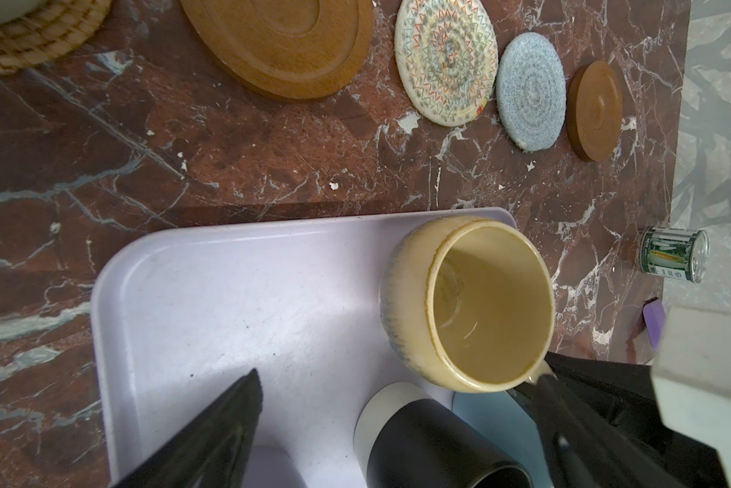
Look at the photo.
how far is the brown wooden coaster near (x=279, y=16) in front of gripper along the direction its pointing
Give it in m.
0.144 m
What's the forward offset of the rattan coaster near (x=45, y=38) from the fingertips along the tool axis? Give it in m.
0.086 m
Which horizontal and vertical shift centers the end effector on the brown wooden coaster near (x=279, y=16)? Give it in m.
left: 0.068 m / up: 0.111 m
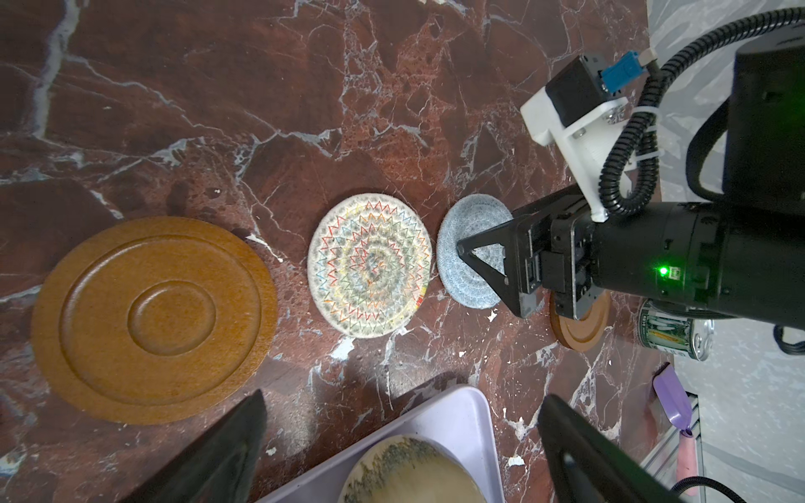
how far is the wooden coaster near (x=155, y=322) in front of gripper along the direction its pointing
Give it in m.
0.064 m
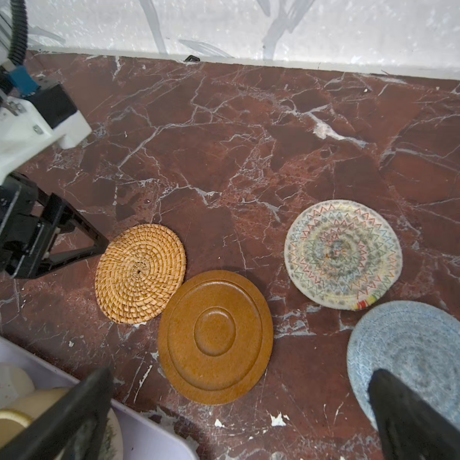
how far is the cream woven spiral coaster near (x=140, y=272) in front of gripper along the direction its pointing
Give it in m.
0.174 m
